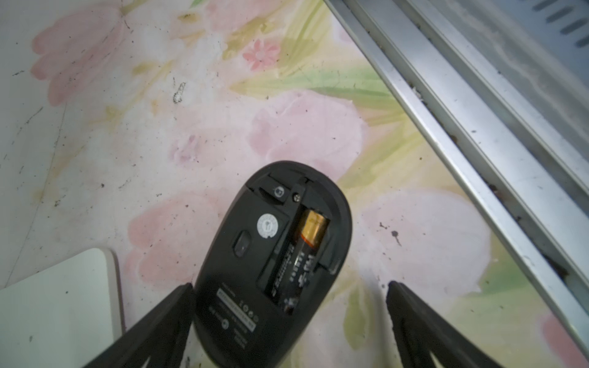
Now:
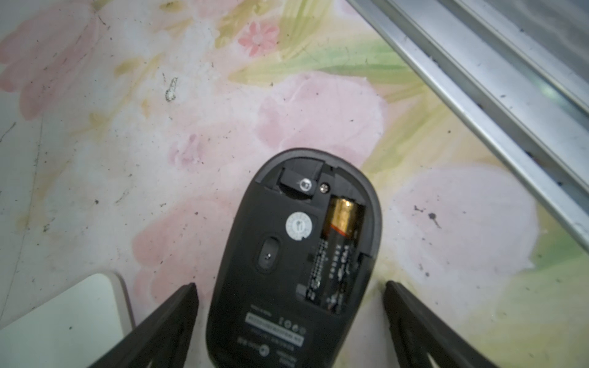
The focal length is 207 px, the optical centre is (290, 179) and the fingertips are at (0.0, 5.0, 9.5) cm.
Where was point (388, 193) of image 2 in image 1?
[358, 208]
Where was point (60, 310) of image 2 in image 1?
[60, 276]
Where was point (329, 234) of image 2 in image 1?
[296, 240]
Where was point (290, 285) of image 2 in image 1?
[252, 274]
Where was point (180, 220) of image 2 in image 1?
[172, 210]
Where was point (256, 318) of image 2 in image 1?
[224, 294]
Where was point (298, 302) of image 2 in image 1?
[256, 291]
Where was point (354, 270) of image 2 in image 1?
[309, 278]
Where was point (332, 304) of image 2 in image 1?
[289, 306]
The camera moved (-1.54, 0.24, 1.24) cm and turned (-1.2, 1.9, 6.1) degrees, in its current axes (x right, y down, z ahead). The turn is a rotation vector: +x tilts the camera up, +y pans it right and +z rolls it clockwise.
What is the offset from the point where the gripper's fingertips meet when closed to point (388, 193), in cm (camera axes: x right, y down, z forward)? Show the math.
In image 1: (358, 208)
Lens distortion: small
Corrected for the turn = (358, 208) rotated by (1.2, -1.9, -6.1) degrees = (353, 196)
Shift in x = 353 − 388 = -35 px
Pixels from centre = 353 − 290 = 63 px
Depth = (focal length × move right − pixels from centre × move ahead) ÷ shift = (207 × (-1.54) − 63 × 1.24) ÷ (-35) = (-318.78 − 78.12) ÷ (-35) = -396.9 ÷ (-35) = 11.3 cm
Right of the camera = (x − centre x) × depth ÷ focal length = (388 − 290) × 11.3 ÷ 207 = 5.3 cm
Down from the camera = (y − centre y) × depth ÷ focal length = (193 − 179) × 11.3 ÷ 207 = 0.8 cm
From the fingertips = (right, down, depth) − fingertips = (5.3, 0.8, 11.3) − (0.0, 5.0, 9.5) = (5.3, -4.2, 1.8) cm
Between the fingers? no
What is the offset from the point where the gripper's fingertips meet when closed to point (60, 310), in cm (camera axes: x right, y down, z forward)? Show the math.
In image 1: (60, 276)
Lens distortion: small, but non-square pixels can throw off triangulation
Depth by eye ≈ 10.8 cm
Right of the camera ≈ -12.1 cm
Down from the camera ≈ 6.4 cm
From the fingertips = (right, down, depth) − fingertips = (-12.1, 6.4, 10.8) − (0.0, 5.0, 9.5) = (-12.1, 1.4, 1.3) cm
Between the fingers? no
